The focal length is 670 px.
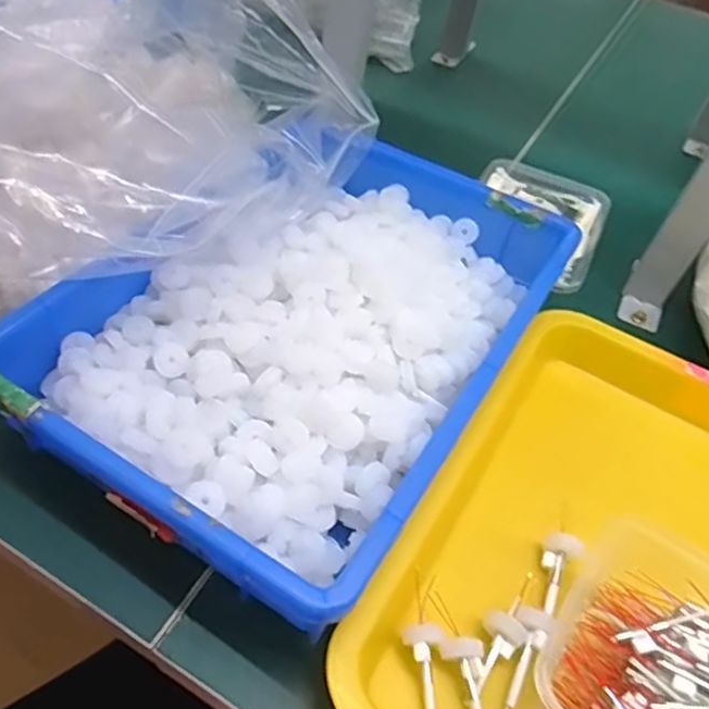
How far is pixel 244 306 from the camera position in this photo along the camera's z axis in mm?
420

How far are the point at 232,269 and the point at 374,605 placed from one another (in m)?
0.227

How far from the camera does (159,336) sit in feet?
1.341

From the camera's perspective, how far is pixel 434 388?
40.4 cm

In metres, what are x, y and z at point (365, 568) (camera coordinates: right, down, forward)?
(0.003, 0.096, 0.299)

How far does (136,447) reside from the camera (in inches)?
13.19

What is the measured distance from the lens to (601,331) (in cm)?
48.7

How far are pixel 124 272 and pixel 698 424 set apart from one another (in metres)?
0.387

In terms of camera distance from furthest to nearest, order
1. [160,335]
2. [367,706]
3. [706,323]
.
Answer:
[706,323] → [160,335] → [367,706]

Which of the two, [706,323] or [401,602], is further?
[706,323]

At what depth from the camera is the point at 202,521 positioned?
0.982ft

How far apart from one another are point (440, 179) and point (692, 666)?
1.254 ft

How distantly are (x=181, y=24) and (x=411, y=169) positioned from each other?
0.208m

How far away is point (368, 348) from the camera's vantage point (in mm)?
403

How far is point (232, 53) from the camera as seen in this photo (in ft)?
1.544

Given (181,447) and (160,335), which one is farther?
(160,335)

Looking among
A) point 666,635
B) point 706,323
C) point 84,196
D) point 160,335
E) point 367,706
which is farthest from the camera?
point 706,323

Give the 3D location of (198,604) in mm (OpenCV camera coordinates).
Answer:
(-82, 129, 334)

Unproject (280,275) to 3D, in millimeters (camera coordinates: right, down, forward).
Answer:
(-51, -51, 434)

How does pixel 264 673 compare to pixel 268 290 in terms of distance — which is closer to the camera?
pixel 264 673

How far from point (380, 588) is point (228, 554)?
7.7cm

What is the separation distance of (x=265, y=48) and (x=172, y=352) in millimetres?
234

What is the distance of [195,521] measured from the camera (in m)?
0.300
